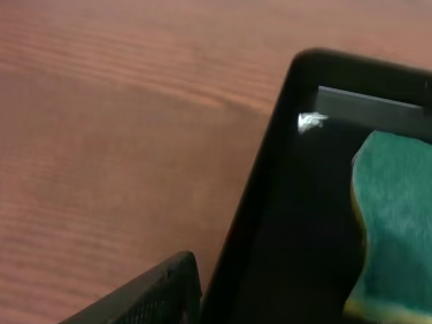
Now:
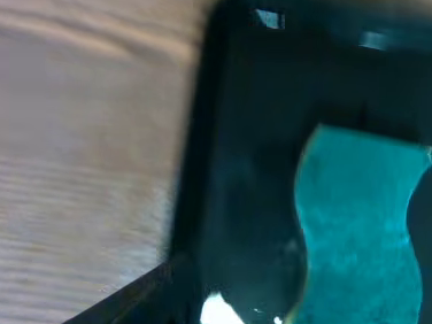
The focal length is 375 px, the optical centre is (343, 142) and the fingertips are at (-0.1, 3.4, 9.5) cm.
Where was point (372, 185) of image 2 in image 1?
[417, 170]
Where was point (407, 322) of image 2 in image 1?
out of view
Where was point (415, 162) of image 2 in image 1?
out of view
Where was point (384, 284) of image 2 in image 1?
out of view
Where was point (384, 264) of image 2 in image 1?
out of view
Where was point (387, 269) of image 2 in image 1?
out of view
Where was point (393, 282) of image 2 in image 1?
out of view
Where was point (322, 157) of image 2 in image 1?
[374, 149]
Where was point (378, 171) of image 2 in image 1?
[421, 161]
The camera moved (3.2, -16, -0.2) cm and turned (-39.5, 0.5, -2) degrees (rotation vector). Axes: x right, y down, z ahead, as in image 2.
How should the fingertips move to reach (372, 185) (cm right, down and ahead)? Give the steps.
Match in image 1: (417, 170)
Lens distortion: small
Without the rotation = (417, 170) rotated by (39.5, -0.5, 2) degrees = (433, -119)
Shift in y = -119 - 185 = -304 px
Pixels from centre = -119 - 142 = -261 px
Depth = (focal length · move down - pixels from centre · move ahead) / shift = (375 · (-16) - (-261) · (-0.2)) / (-304) = (-6000 - 52.2) / (-304) = -6052.2 / (-304) = 19.9 cm
Right of the camera = (x - centre x) · depth / focal length = (372 - 343) · 19.9 / 375 = 1.5 cm
Down from the camera = (y - centre y) · depth / focal length = (185 - 142) · 19.9 / 375 = 2.3 cm
From the fingertips = (right, down, depth) - fingertips = (1.5, 2.3, 19.9) - (-0.1, 3.4, 9.5) = (1.6, -1.1, 10.4) cm
If I closed now, would that point be between the fingertips? no
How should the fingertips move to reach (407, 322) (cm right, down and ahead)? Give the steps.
Match in image 1: out of view, so can't triangulate
Depth ≈ 20.2 cm
Right of the camera = (x - centre x) · depth / focal length = (407 - 343) · 20.2 / 375 = 3.4 cm
Down from the camera = (y - centre y) · depth / focal length = (322 - 142) · 20.2 / 375 = 9.7 cm
From the fingertips = (right, down, depth) - fingertips = (3.4, 9.7, 20.2) - (-0.1, 3.4, 9.5) = (3.5, 6.3, 10.7) cm
If I closed now, would that point be between the fingertips? no
